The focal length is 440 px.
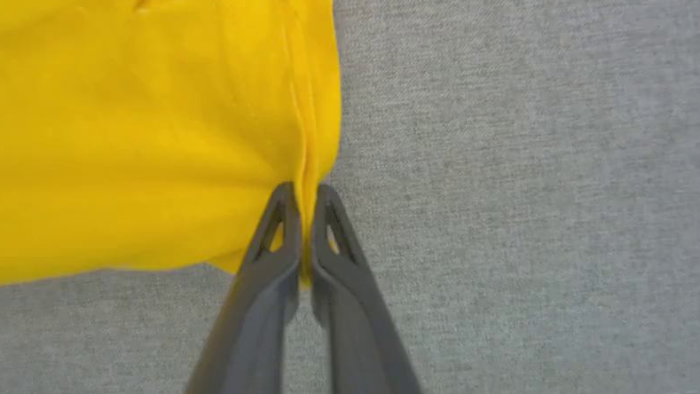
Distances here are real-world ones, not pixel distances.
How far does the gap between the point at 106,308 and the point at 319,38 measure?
0.350 ft

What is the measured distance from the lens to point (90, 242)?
0.406ft

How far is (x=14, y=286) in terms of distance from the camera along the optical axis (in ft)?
0.431

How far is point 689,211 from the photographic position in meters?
0.142

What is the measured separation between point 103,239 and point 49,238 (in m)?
0.018

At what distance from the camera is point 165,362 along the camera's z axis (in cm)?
13.6

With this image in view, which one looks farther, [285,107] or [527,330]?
[527,330]

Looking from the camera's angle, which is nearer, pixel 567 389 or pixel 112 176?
pixel 112 176

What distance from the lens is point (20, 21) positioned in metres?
0.121

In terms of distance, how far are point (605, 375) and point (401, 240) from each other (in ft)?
0.240

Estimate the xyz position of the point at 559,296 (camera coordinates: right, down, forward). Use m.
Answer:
(0.061, 0.029, 0.141)

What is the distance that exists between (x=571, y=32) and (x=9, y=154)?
17.7 centimetres

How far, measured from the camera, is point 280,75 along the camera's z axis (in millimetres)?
111

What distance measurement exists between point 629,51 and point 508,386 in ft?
0.353

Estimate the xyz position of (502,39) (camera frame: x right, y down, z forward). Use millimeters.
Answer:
(47, -48, 137)

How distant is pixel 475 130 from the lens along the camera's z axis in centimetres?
13.7

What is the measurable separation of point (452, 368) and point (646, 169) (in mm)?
83

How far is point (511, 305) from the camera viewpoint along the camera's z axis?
140 millimetres

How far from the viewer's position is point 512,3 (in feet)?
0.452

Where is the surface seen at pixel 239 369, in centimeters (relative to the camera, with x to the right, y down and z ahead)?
(-1.5, 2.4, 6.1)
